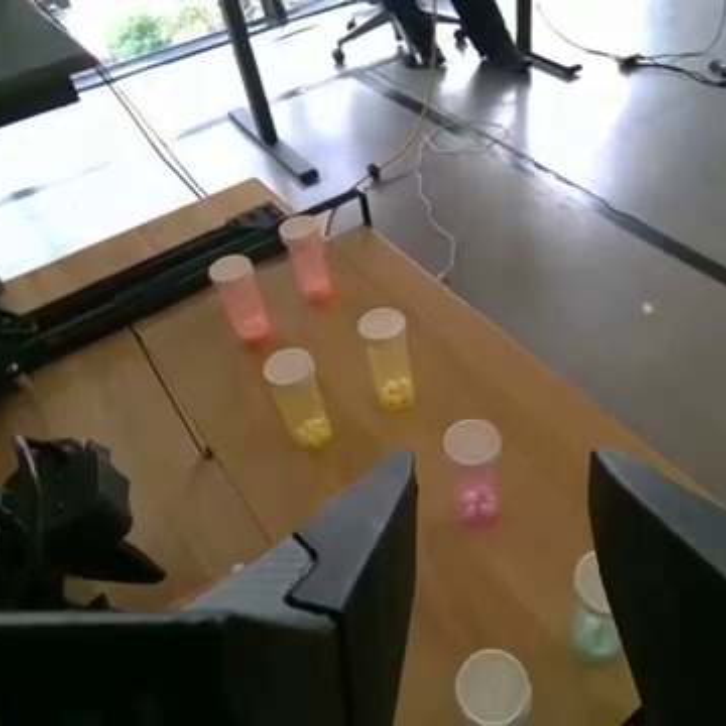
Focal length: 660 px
Wrist camera view: which way, up or down, to aim the gripper at the white cap located at column 493, row 686?
Answer:
Down.
Report the distance the white cap located at column 493, row 686 lies ahead of the fingertips along the gripper's heading. No need to be exact.
Answer:
0.08 meters.
